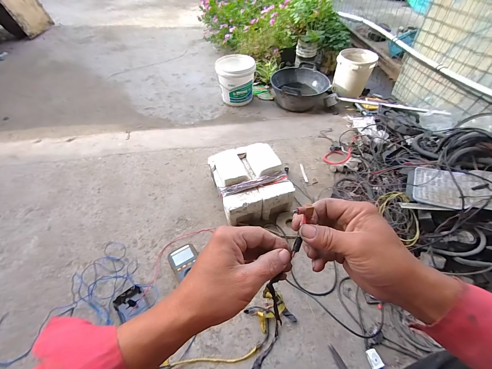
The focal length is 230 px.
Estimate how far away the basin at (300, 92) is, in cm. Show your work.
Edges: (271, 86), (331, 86)
True size: about 39.5 cm
Size in the image = 331 - 271 = 60 px
Depth = focal length * true size / size in the image = 230 * 39.5 / 60 = 151.4 cm
